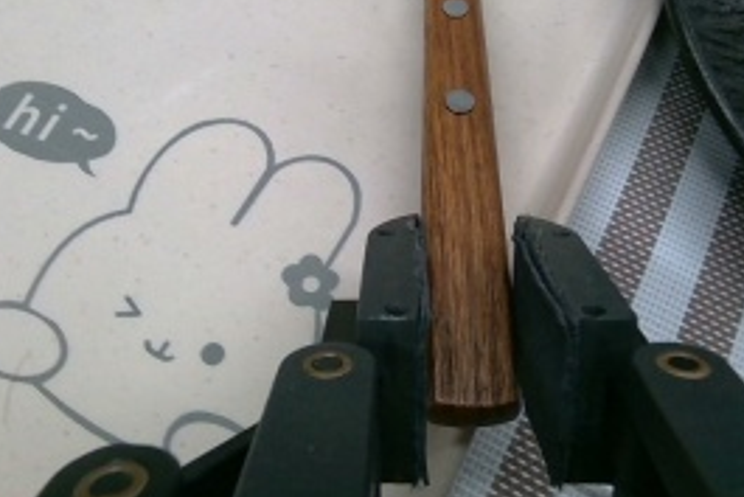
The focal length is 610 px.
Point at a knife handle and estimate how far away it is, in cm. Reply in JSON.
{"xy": [470, 349], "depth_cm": 8.9}
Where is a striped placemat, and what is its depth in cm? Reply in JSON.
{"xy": [731, 285], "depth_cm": 13.4}
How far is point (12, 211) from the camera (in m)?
0.13
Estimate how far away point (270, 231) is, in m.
0.13
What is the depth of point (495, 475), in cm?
11.6
